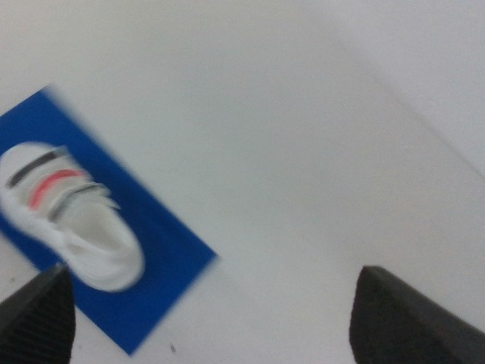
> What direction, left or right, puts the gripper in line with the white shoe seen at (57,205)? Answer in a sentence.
It's left for the white shoe seen at (57,205).
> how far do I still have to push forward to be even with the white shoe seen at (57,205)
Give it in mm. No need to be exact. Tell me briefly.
Looks like 187 mm.
